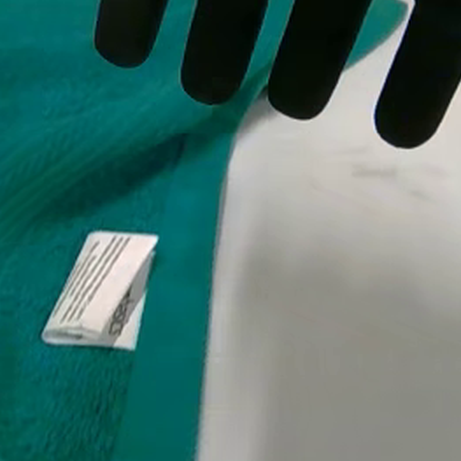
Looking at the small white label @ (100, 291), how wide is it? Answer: 0.025 metres
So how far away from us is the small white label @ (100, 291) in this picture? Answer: 0.212 metres
